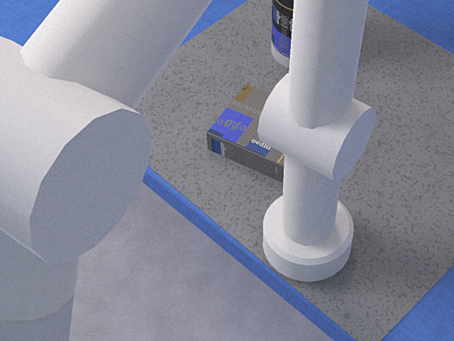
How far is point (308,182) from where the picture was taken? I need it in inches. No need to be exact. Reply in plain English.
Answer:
About 24 in from the camera.
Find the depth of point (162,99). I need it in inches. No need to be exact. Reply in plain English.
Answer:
Roughly 32 in.
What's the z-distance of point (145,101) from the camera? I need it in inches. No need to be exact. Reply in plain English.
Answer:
Its depth is about 32 in.
